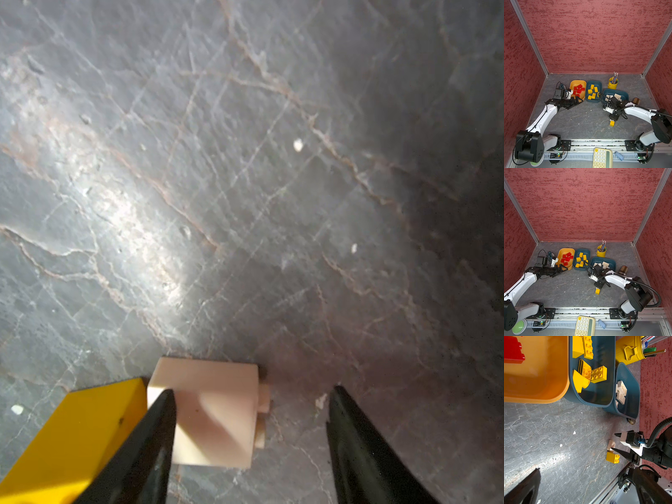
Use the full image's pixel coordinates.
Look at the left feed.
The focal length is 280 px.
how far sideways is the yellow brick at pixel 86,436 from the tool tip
Left by 2.0 inches
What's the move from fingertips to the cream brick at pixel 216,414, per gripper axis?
Left by 0.4 inches; down by 0.3 inches; forward by 0.1 inches
